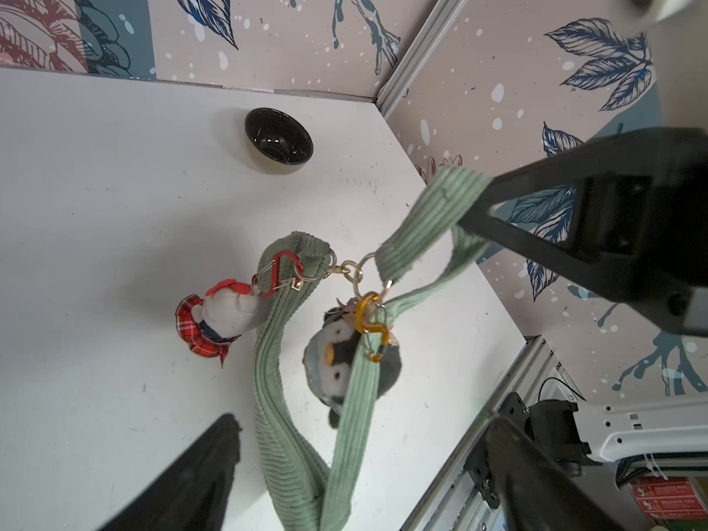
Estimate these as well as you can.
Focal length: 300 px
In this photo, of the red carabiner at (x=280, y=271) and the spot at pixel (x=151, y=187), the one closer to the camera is the red carabiner at (x=280, y=271).
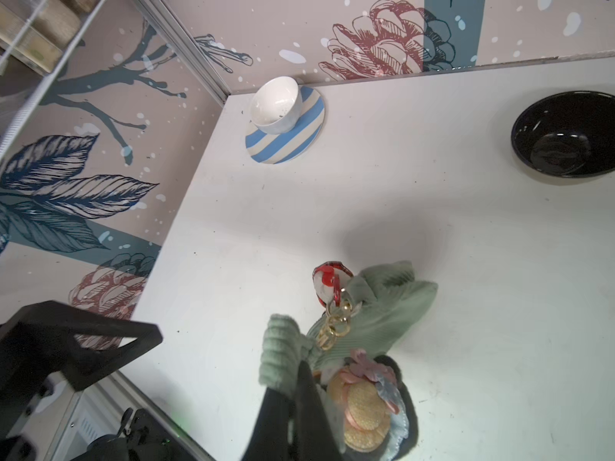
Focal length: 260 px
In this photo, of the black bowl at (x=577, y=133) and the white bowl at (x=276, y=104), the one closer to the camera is the black bowl.
